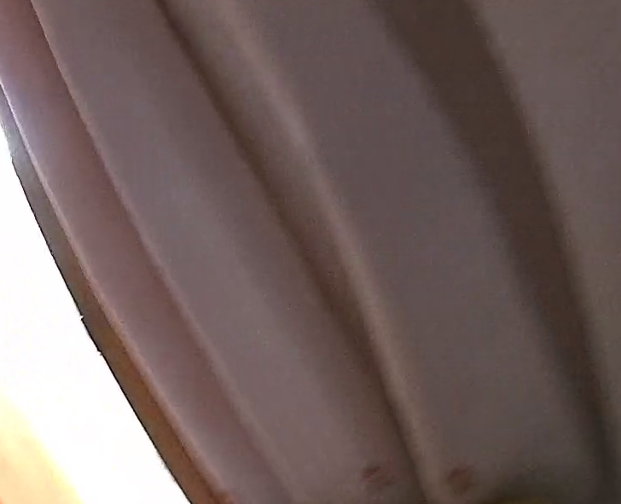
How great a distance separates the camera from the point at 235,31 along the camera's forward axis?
207mm

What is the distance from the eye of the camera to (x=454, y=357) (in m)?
0.231

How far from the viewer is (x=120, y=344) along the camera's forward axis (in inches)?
16.52

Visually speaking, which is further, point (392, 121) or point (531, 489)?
point (531, 489)

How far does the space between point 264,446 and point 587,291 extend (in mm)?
204

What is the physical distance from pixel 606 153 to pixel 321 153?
0.371 feet

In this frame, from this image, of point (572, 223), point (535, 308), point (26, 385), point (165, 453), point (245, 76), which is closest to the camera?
point (572, 223)

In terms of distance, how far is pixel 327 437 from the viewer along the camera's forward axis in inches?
11.26

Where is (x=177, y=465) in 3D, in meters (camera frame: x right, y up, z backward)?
(-0.123, -0.185, -0.432)

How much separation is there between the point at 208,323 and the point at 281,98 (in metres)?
0.131

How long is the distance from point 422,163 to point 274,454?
0.193 meters

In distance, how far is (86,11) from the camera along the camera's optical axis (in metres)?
0.252

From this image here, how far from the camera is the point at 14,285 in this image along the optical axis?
1110 mm

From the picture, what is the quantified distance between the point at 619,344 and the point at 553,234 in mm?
60

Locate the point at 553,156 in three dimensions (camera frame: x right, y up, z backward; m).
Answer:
(0.095, 0.044, -0.196)

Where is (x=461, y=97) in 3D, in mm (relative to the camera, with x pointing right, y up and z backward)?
(61, 69, -213)

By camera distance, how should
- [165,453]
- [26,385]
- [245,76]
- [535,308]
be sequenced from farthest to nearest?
[26,385], [165,453], [245,76], [535,308]

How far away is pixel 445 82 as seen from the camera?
0.701 ft

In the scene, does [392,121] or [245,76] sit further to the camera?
[245,76]

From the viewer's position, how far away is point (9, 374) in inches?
40.36

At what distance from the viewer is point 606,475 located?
0.231 metres

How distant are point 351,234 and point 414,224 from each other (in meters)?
0.027
